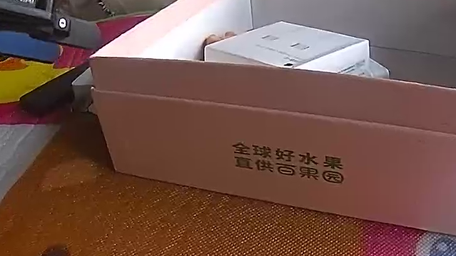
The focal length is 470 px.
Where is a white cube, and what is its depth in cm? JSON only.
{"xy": [287, 49], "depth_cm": 24.7}
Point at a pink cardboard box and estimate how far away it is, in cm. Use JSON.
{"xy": [316, 159], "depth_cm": 19.1}
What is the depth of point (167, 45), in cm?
26.3
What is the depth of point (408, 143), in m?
0.172
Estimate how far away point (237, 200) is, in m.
0.220
